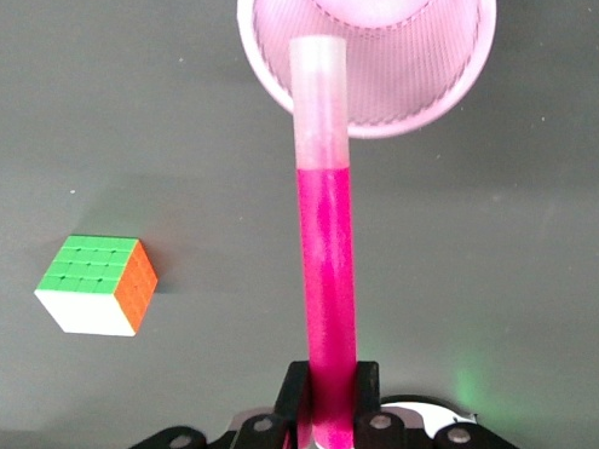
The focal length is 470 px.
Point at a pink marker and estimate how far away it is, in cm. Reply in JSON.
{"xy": [318, 75], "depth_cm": 12.3}
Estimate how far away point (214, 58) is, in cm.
27.6
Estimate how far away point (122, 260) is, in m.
0.381
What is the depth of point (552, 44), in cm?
26.4
